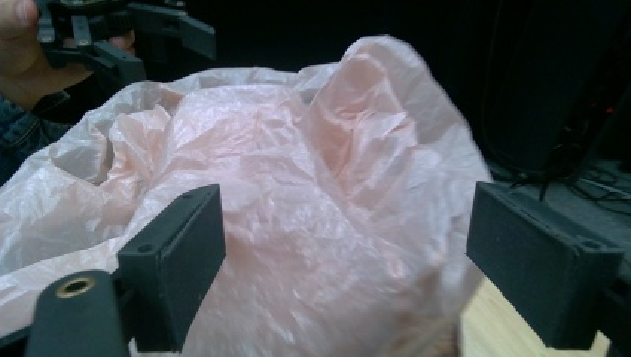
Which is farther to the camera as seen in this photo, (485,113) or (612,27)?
(485,113)

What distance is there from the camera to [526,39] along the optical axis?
1.337 m

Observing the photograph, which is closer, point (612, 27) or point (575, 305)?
point (575, 305)

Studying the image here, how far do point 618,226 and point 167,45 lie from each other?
6.116 feet

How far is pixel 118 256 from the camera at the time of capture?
6.0cm

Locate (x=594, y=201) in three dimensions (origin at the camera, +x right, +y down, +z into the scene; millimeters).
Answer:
(1338, 105, 1529)

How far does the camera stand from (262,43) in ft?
3.893

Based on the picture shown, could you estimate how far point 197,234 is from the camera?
0.076 metres

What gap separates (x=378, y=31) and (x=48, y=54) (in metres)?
1.290

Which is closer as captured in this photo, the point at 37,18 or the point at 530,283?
the point at 530,283

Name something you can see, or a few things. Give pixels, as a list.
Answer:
- bag (313, 201)

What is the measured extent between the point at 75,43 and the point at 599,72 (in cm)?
169.5

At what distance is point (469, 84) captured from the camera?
4.842ft

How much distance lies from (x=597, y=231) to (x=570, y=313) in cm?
177.5

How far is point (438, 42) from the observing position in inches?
56.83

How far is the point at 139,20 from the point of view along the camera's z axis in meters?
0.275

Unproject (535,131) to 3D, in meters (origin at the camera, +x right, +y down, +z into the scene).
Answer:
(1.012, -0.220, 1.469)

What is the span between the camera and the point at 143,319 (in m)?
0.063
